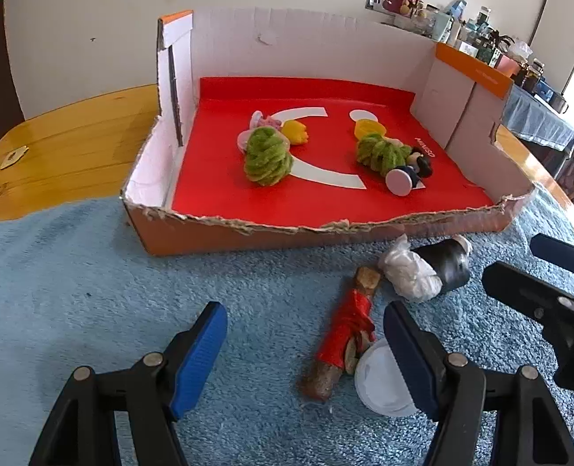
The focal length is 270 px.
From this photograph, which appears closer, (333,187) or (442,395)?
(442,395)

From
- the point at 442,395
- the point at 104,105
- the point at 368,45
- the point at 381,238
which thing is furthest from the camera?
the point at 104,105

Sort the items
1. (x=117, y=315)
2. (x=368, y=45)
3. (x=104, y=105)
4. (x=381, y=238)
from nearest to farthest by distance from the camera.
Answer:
(x=117, y=315), (x=381, y=238), (x=368, y=45), (x=104, y=105)

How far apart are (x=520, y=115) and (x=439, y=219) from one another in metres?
1.10

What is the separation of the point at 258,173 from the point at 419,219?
3.98 inches

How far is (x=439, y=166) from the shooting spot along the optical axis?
22.6 centimetres

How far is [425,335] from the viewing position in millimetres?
82

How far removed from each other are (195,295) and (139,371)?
0.226 feet

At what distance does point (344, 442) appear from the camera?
0.310ft

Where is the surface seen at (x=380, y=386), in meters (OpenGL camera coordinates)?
(0.043, -0.073, -0.108)

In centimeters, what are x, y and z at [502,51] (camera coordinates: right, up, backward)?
(122.6, 107.9, -92.5)

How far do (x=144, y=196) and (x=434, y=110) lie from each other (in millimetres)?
309

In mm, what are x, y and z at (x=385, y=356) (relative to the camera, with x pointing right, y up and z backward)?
(47, -60, -115)

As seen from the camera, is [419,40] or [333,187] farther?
[419,40]

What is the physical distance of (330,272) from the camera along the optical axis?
0.15 m

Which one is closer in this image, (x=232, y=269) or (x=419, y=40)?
(x=232, y=269)

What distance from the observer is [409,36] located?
22.5cm

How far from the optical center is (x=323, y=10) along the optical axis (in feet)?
2.94

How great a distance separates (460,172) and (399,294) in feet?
0.56

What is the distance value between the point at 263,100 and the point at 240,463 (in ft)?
1.01

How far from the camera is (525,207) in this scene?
0.22 meters

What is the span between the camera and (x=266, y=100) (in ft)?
0.90

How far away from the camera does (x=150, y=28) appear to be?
79.1 cm
